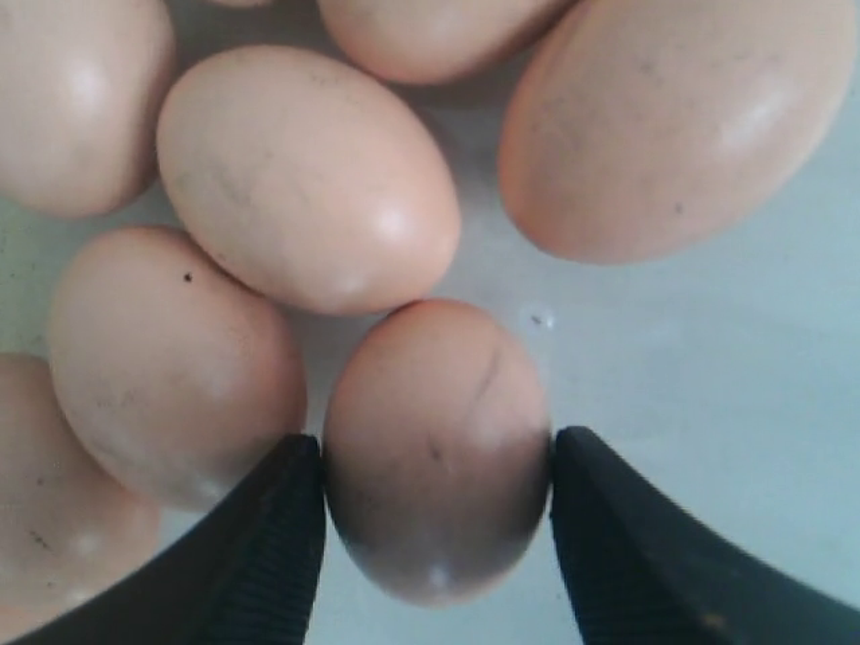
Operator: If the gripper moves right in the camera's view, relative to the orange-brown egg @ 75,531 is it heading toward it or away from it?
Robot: away from it
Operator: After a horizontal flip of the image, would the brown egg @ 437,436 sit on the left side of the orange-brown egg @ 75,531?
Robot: yes
